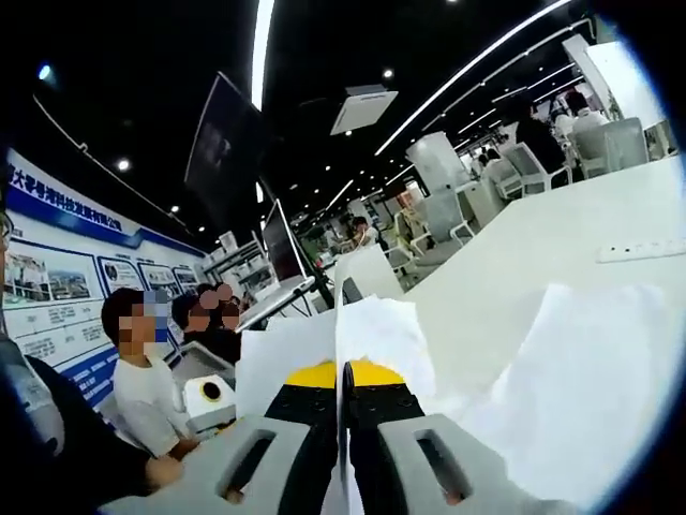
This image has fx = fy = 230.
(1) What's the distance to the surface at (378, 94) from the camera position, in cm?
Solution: 249.4 centimetres
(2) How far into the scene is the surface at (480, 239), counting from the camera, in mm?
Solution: 611 millimetres
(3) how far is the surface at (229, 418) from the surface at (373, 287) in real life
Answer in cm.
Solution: 189.1 centimetres
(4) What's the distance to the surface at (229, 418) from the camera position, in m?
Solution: 0.190 metres
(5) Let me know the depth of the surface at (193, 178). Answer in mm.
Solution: 802 millimetres
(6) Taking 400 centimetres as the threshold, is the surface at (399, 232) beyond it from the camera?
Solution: no
